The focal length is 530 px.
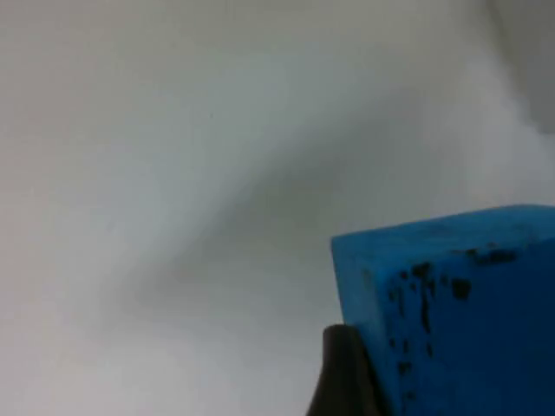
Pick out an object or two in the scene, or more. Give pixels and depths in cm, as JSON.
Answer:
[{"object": "block", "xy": [460, 303], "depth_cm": 8.4}]

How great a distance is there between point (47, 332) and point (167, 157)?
0.059 meters

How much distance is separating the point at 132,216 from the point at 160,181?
0.041ft

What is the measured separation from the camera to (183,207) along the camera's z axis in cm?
14.8

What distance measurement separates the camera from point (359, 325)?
107mm

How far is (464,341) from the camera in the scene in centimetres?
8.5

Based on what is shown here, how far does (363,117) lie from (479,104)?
0.035 metres

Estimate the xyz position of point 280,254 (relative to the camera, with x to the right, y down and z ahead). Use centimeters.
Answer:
(0.1, 0.9, 15.4)

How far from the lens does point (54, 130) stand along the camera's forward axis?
14.1 centimetres

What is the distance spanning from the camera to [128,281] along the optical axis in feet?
0.487

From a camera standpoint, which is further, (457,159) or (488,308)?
(457,159)

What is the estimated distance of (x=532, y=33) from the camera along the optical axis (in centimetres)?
15.6

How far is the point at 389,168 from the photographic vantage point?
0.510 ft

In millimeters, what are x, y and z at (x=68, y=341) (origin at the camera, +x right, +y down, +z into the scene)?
(-58, 33, 148)

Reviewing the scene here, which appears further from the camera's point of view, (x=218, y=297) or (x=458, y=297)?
(x=218, y=297)

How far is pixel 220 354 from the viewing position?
155 mm

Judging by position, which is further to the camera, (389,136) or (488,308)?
(389,136)

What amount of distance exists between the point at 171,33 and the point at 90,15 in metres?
0.021
